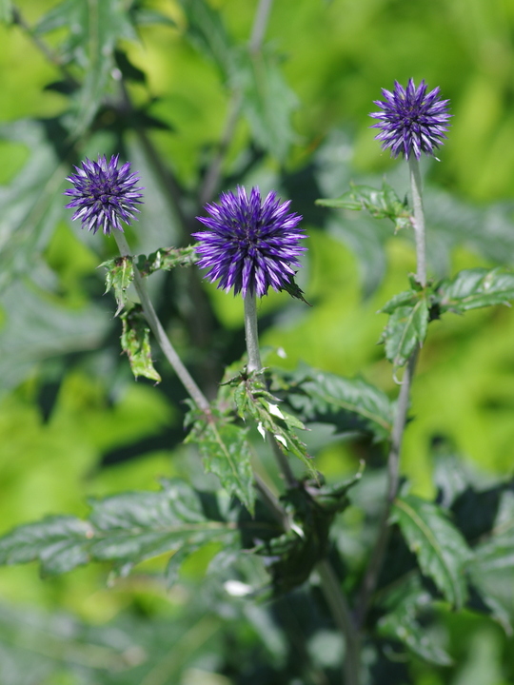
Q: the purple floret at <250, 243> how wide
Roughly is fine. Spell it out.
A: four centimetres
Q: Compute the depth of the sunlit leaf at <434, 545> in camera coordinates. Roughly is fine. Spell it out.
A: forty-five centimetres
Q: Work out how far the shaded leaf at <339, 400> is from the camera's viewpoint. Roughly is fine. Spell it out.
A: forty-seven centimetres
